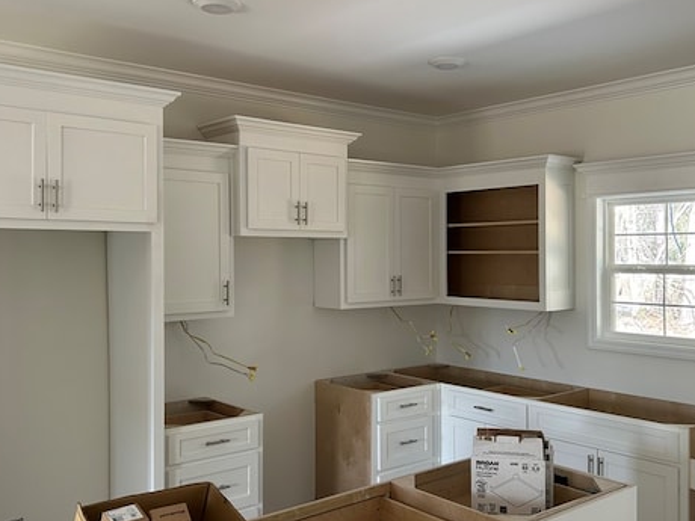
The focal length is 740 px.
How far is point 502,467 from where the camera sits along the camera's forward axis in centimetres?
234

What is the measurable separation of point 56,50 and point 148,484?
2127mm

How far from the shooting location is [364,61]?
3791mm

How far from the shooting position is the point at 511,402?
13.6ft

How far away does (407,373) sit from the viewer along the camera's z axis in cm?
506

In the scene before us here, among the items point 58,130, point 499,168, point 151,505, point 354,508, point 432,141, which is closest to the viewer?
point 151,505

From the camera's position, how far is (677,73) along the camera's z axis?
3871 mm

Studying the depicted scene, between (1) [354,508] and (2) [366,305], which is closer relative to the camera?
(1) [354,508]

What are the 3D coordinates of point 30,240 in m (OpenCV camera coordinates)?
(-1.56, -0.10, 3.69)

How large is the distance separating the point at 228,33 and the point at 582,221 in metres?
2.34

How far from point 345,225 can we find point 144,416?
158 centimetres

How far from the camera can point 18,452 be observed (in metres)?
3.67

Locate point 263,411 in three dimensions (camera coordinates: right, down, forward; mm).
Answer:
(-505, 913, 4474)

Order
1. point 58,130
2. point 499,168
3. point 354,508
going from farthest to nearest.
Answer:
1. point 499,168
2. point 58,130
3. point 354,508

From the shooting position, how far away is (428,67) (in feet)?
12.8

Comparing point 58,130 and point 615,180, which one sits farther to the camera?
point 615,180

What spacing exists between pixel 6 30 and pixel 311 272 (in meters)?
2.17

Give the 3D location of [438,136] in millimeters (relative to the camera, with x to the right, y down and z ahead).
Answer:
(670, -907, 5356)

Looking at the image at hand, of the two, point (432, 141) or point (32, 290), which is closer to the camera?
point (32, 290)

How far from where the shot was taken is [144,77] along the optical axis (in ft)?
13.1

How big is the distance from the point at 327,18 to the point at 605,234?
86.2 inches

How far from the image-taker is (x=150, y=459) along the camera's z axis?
344 centimetres

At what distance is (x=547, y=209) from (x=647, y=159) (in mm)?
612
